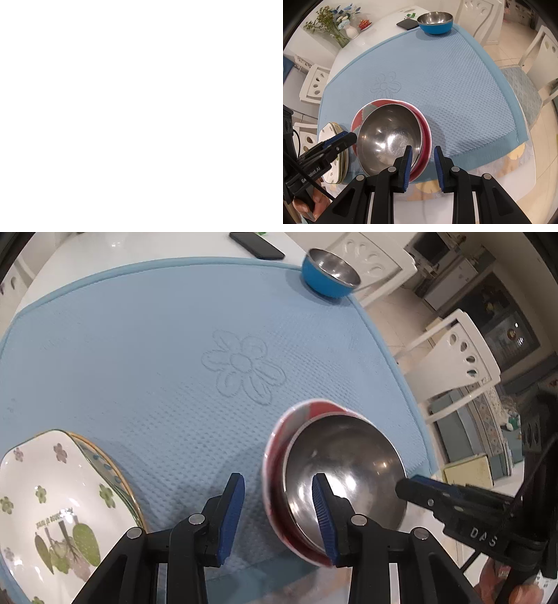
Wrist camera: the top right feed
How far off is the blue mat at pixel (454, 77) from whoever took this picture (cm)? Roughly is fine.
21 centimetres, roughly.

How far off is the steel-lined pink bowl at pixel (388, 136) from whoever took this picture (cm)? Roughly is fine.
16 centimetres, roughly.

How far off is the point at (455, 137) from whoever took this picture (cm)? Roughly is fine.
18 centimetres, roughly.

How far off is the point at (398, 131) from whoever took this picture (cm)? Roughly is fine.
16 centimetres, roughly.

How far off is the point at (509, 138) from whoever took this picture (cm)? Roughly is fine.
15 centimetres, roughly.

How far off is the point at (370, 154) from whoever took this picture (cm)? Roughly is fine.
16 centimetres, roughly.

